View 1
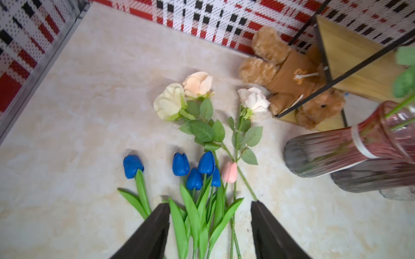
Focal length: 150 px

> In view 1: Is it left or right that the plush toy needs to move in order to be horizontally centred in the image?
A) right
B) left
B
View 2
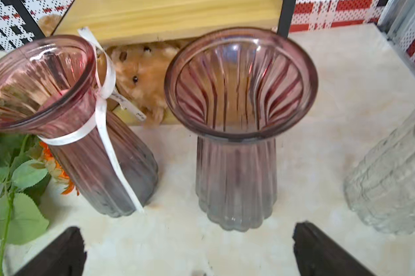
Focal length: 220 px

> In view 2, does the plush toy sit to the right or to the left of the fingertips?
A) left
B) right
A
